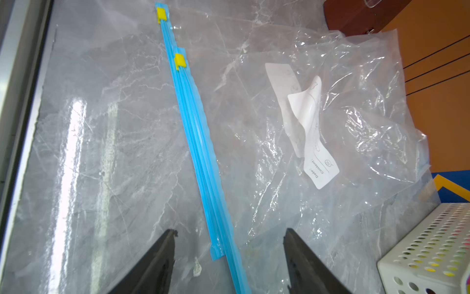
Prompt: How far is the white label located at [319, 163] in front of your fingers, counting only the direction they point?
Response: 14.3 centimeters

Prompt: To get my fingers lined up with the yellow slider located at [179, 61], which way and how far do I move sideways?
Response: Left: 5.6 centimeters

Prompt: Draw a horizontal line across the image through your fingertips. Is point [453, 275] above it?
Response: No

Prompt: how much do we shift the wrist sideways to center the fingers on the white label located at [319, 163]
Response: Right: 12.9 centimeters

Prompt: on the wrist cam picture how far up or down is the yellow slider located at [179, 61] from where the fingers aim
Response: Up: 8.2 centimeters

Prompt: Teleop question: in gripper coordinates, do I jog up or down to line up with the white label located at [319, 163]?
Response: Down

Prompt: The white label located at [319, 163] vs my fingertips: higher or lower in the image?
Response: Higher

